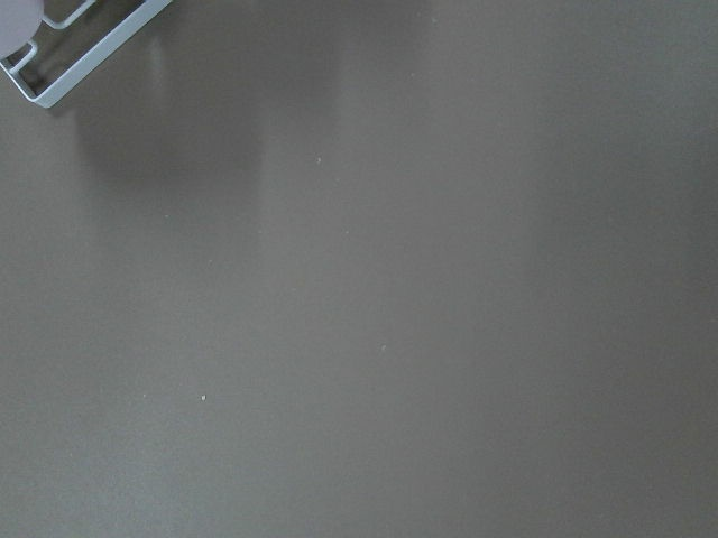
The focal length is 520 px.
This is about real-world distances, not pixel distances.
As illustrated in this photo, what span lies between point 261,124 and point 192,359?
14.3 cm

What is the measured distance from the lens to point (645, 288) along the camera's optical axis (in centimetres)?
29.2

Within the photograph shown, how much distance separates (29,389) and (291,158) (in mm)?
210

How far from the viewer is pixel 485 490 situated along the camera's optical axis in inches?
11.67

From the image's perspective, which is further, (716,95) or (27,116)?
(27,116)

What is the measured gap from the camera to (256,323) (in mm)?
305

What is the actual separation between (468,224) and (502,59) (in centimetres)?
9.5

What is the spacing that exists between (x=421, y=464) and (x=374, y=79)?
0.730 feet

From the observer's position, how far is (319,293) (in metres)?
0.302

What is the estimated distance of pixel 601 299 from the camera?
0.960 feet

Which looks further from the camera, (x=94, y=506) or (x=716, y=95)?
(x=94, y=506)

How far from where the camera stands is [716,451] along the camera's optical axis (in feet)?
0.952

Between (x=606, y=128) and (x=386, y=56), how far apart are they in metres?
0.130

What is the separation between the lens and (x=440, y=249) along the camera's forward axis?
0.975 feet

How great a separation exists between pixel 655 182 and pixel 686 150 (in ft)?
0.080

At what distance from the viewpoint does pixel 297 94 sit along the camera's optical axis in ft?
0.991

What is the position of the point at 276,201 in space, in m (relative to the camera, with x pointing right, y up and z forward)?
(-0.048, 0.041, 0.303)

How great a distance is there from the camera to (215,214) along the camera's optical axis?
306 mm

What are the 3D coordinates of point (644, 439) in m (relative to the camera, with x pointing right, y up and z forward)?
(0.160, -0.094, 0.292)

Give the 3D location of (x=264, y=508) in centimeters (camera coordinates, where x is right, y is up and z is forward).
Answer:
(-5.6, -13.8, 30.4)
